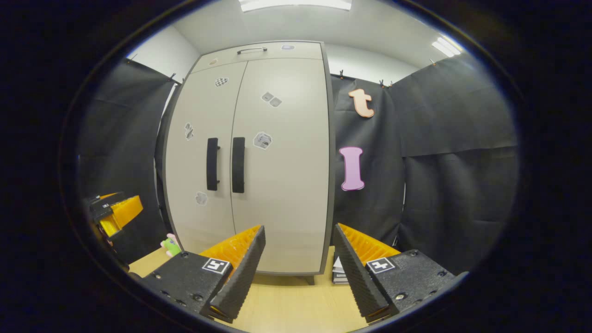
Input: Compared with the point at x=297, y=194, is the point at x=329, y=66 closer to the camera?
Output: no
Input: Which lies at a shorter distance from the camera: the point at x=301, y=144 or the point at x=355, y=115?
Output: the point at x=301, y=144
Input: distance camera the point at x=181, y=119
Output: approx. 338 mm
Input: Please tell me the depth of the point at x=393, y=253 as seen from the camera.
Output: approx. 74 mm
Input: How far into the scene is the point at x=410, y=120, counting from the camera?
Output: approx. 798 mm
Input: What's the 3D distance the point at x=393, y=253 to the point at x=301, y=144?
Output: approx. 326 mm
